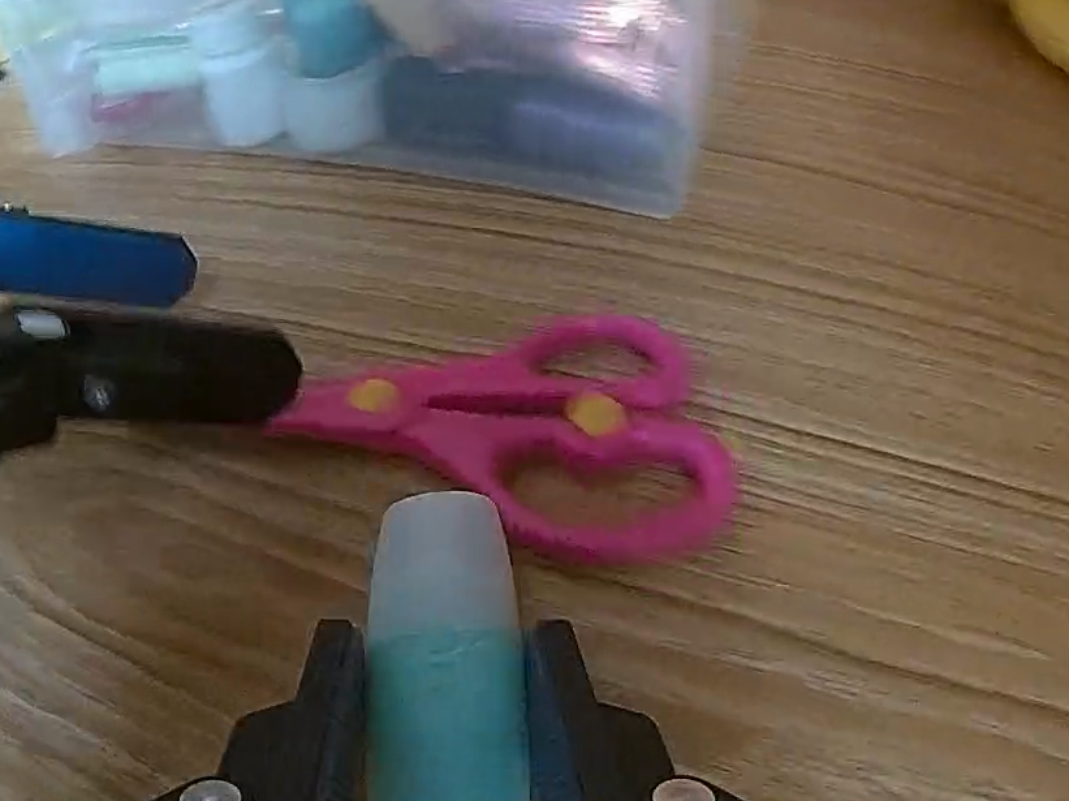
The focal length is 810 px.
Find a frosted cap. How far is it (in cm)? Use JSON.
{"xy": [439, 571], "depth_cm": 12.5}
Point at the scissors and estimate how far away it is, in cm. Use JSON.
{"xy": [475, 417], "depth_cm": 15.9}
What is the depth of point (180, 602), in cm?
15.0
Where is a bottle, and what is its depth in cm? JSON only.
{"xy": [447, 765], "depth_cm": 10.6}
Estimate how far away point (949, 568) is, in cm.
12.9
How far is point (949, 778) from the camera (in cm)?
10.5
